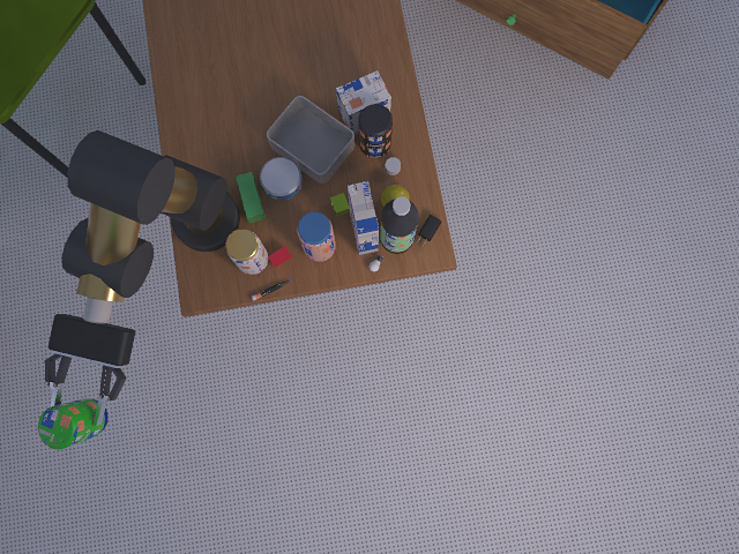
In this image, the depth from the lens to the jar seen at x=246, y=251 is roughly 1.3 metres.
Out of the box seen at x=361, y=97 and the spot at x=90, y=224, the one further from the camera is the box seen at x=361, y=97.
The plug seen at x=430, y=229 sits 1.4 metres from the camera.
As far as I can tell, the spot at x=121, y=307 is 2.0 metres from the camera.
